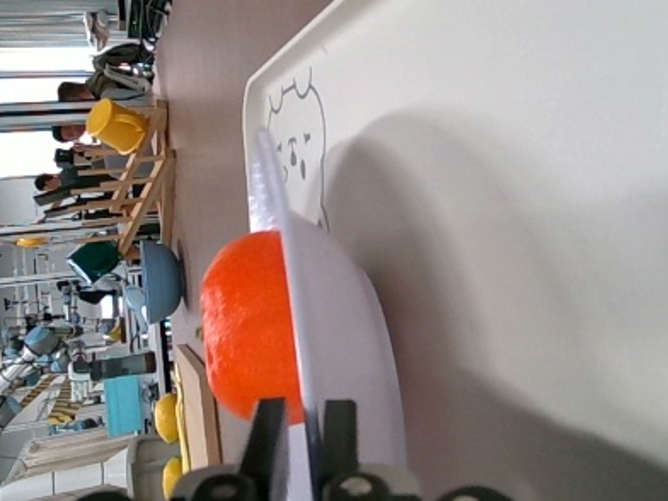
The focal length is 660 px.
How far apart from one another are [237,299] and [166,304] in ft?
2.698

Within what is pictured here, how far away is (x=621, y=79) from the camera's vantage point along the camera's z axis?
0.128m

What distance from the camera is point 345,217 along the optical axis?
29.1cm

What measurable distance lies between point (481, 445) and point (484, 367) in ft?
0.082

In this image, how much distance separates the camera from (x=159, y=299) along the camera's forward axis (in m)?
1.016

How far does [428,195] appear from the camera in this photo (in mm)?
214

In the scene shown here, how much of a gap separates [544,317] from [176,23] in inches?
31.40

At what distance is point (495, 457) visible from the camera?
19.4 cm

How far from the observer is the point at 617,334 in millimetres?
139

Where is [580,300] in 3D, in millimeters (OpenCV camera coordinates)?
(56, 11, 149)

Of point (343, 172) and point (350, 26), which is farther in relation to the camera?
point (343, 172)

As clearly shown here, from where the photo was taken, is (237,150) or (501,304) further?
(237,150)

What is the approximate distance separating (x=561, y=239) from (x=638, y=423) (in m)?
0.042

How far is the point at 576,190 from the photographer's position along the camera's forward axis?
14.5 centimetres

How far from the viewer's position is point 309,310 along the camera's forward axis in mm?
184

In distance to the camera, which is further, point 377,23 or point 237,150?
point 237,150

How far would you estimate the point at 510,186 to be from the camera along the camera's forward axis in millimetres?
170

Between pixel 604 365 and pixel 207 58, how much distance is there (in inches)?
22.38

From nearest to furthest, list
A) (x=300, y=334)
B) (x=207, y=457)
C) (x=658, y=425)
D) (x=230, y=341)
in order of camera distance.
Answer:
(x=658, y=425) → (x=300, y=334) → (x=230, y=341) → (x=207, y=457)

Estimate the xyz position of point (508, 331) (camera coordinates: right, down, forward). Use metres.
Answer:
(0.047, 0.022, 0.180)

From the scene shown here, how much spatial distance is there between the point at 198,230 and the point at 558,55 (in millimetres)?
695

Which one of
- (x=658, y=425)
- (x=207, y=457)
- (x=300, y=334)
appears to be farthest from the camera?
(x=207, y=457)

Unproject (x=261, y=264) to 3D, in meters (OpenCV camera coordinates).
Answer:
(-0.026, 0.005, 0.237)
